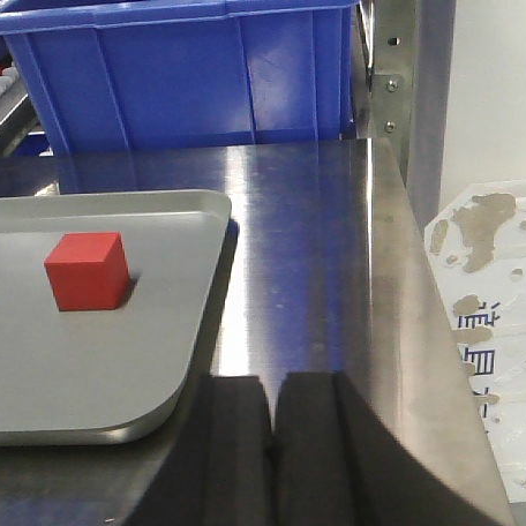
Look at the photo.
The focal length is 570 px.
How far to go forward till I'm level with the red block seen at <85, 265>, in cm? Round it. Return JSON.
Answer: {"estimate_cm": 20}
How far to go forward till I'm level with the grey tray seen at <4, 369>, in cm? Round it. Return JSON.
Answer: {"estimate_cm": 17}
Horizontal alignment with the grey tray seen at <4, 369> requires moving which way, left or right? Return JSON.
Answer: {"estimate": "left"}
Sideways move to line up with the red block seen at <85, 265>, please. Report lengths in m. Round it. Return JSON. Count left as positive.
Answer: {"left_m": 0.11}
